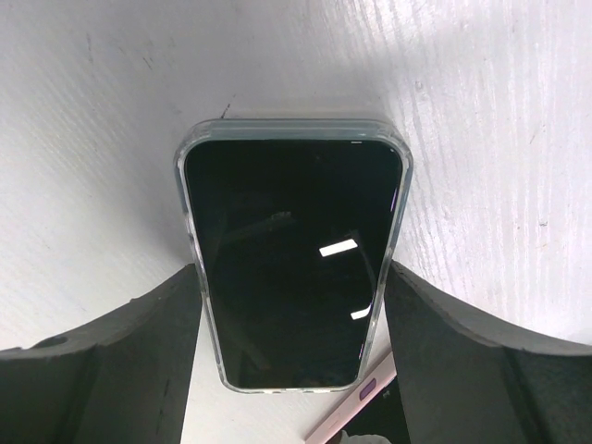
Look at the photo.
Is the separation between the pink-cased phone and the tool tip below 9 in? Yes or no?
=> Yes
